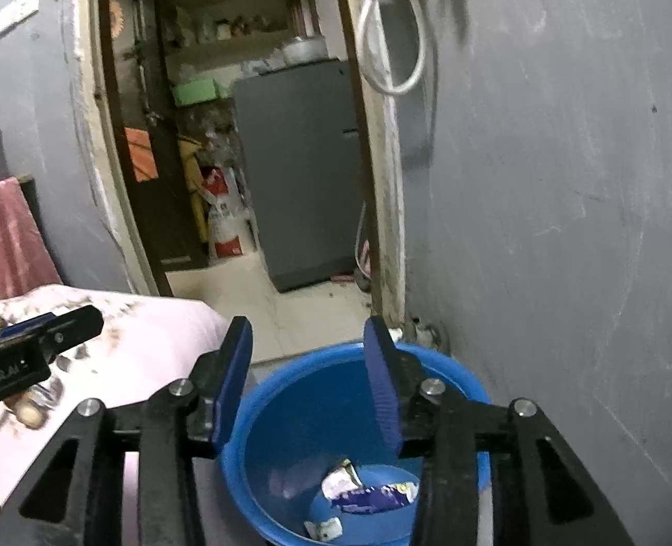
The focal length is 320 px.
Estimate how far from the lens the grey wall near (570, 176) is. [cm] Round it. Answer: approx. 38cm
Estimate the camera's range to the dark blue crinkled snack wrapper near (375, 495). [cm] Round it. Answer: approx. 41cm
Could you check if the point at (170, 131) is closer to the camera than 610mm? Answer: nope
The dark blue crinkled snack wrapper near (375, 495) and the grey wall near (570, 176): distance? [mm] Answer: approx. 573mm
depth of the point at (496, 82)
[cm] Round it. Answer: approx. 46cm
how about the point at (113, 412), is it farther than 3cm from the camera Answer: yep
